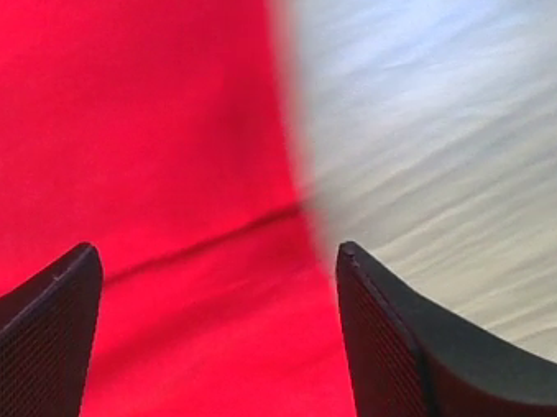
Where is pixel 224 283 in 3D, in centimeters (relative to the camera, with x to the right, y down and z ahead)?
(-1.9, 2.5, 21.9)

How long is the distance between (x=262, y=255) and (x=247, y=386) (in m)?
0.056

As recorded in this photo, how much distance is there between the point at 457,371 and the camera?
0.079 meters

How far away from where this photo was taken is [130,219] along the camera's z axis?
0.205 m

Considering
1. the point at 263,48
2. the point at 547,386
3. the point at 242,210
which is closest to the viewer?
the point at 547,386

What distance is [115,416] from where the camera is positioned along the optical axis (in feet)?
0.799

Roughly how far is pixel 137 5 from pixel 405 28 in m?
0.076

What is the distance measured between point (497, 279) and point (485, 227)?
0.022 m

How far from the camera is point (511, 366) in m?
0.081

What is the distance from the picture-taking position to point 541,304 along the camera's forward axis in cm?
23.5

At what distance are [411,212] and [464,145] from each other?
0.090 feet

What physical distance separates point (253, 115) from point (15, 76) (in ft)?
0.230

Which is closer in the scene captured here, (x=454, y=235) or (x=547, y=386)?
(x=547, y=386)

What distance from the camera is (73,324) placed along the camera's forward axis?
0.124 m

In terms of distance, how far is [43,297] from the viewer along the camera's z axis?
109 millimetres

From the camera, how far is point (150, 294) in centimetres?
21.9

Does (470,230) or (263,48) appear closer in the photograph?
(263,48)

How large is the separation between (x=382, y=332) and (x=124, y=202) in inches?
4.70

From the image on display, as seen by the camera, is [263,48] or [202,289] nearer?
[263,48]

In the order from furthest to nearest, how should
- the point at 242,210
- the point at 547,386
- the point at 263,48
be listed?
1. the point at 242,210
2. the point at 263,48
3. the point at 547,386

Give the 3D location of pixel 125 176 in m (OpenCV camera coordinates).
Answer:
(-0.047, -0.010, 0.198)

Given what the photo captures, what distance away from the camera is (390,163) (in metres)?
0.204

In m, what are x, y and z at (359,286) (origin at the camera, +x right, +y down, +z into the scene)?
(0.015, 0.015, 0.124)
